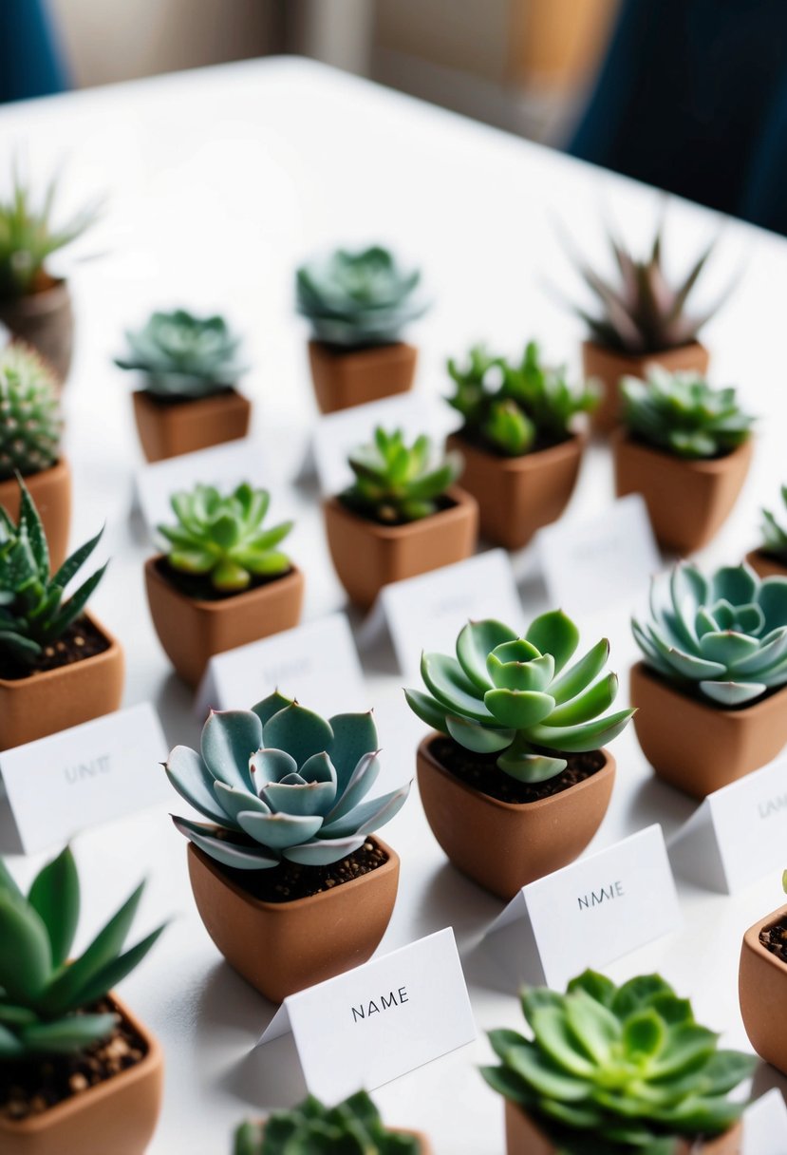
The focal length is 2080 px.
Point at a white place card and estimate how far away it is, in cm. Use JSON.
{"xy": [380, 1019], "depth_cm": 76.4}
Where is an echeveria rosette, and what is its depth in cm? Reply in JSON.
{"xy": [283, 785], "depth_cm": 74.6}
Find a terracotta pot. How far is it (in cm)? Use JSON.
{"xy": [294, 924], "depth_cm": 76.6}
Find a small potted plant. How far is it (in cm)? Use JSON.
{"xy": [288, 842], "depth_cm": 75.6}
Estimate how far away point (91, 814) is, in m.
0.88
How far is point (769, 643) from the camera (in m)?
0.87
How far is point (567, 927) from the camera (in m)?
0.81
